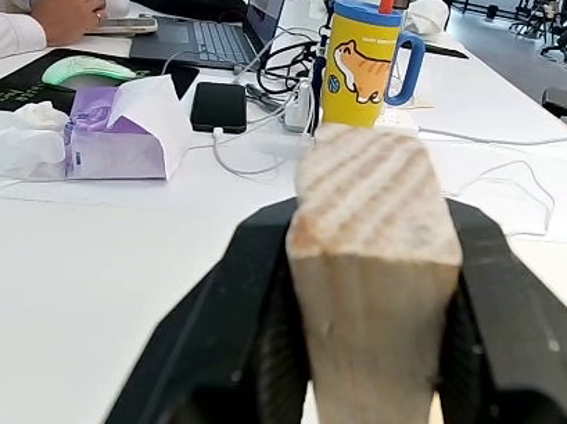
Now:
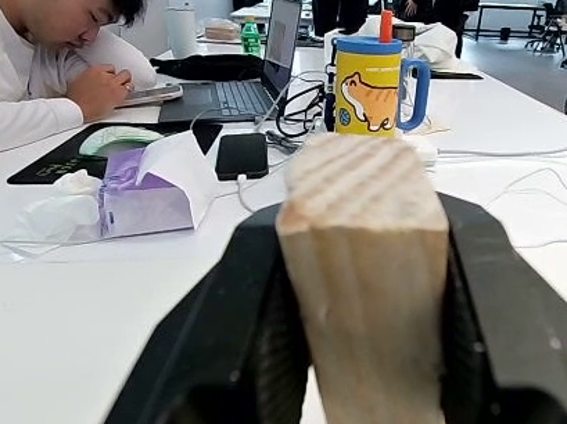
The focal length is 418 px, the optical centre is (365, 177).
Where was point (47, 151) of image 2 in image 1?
[6, 74]
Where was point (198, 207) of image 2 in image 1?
[172, 158]
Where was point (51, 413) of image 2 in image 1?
[12, 359]
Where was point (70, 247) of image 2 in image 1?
[30, 184]
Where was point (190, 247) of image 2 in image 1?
[162, 199]
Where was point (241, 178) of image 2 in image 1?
[218, 131]
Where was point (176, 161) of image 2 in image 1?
[152, 107]
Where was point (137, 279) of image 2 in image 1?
[105, 227]
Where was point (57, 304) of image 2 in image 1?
[17, 244]
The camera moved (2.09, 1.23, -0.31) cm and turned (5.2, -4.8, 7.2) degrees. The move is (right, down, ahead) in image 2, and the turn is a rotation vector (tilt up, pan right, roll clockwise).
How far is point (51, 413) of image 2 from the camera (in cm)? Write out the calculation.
In image 1: (12, 359)
Lens distortion: small
Without the rotation = (12, 359) rotated by (-5.2, 4.8, -7.2) degrees = (80, 434)
Shift in x = 80 - 51 = 29 px
Pixels from centre = 80 - 365 = -285 px
Depth = (focal length * move right - pixels from centre * move ahead) / shift = (418 * 2.09 - (-285) * (-0.31)) / 29 = (873.62 - 88.35) / 29 = 785.27 / 29 = 27.1 cm
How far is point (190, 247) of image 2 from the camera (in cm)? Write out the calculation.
In image 1: (162, 199)
Lens distortion: small
Without the rotation = (162, 199) rotated by (-5.2, 4.8, -7.2) degrees = (208, 258)
Shift in x = 208 - 190 = 18 px
Pixels from centre = 208 - 365 = -157 px
Depth = (focal length * move right - pixels from centre * move ahead) / shift = (418 * 2.09 - (-157) * (-0.31)) / 18 = (873.62 - 48.67) / 18 = 824.95 / 18 = 45.8 cm
